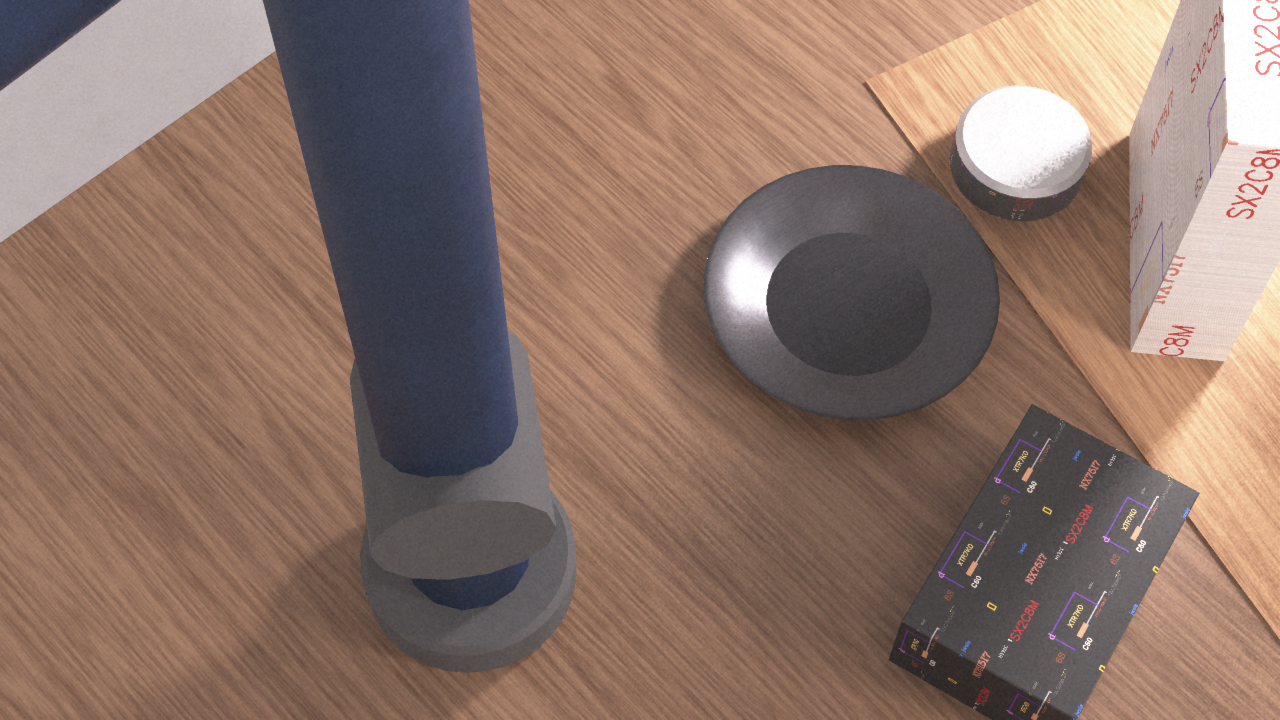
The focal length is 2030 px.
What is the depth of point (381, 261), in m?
0.791
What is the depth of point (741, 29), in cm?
134.9
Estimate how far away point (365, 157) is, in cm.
72.8
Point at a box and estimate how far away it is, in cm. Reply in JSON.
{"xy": [1042, 574], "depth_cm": 109.9}
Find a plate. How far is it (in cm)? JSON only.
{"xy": [851, 292], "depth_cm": 124.8}
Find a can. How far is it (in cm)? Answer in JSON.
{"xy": [1020, 153], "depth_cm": 125.9}
